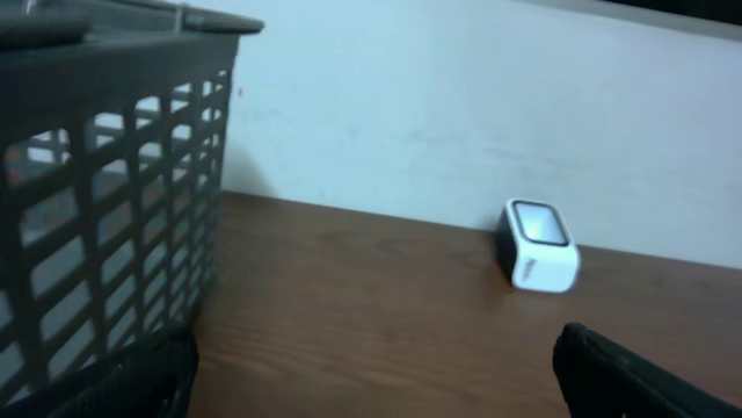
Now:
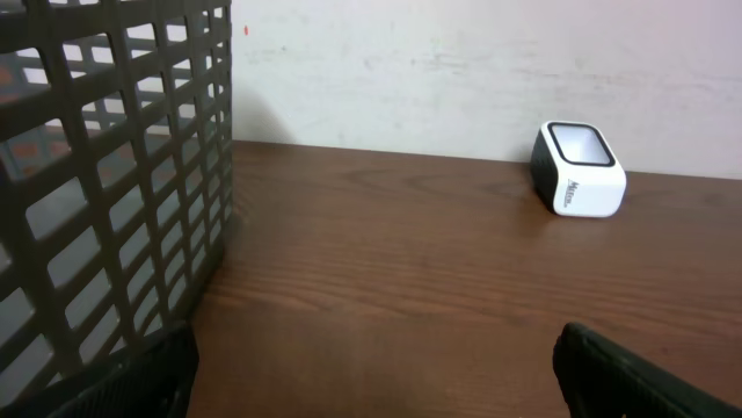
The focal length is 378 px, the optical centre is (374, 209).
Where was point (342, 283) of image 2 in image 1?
[311, 350]
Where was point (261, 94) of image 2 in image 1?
[249, 150]
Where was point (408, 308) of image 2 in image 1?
[372, 378]
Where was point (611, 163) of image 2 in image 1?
[566, 243]
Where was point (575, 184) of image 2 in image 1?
[533, 260]
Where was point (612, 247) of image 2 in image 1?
[564, 324]
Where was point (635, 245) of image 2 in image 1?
[585, 323]
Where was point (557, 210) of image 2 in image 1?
[516, 284]
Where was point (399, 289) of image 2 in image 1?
[364, 358]
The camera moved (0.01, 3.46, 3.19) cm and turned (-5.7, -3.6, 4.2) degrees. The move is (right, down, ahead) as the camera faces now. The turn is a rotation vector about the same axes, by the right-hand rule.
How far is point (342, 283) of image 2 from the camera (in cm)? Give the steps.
In image 1: (311, 350)
Lens distortion: small
Corrected for the turn = (311, 350) rotated by (5.7, 3.6, -4.2) degrees = (345, 311)
Parallax in y = 311 − 283 = 28 px
Pixels from centre = 311 − 209 = 102 px
Depth = (focal length × move down − pixels from centre × move ahead) ÷ parallax = (378 × 3.46 − 102 × 3.19) ÷ 28 = (1307.88 − 325.38) ÷ 28 = 982.5 ÷ 28 = 35.1 cm
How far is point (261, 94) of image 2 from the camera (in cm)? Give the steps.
In image 1: (249, 150)
Lens distortion: small
Corrected for the turn = (249, 150) rotated by (5.7, 3.6, -4.2) degrees = (267, 121)
Parallax in y = 121 − 94 = 27 px
Pixels from centre = 121 − 209 = -88 px
Depth = (focal length × move down − pixels from centre × move ahead) ÷ parallax = (378 × 3.46 − (-88) × 3.19) ÷ 27 = (1307.88 − (-280.72)) ÷ 27 = 1588.6 ÷ 27 = 58.8 cm
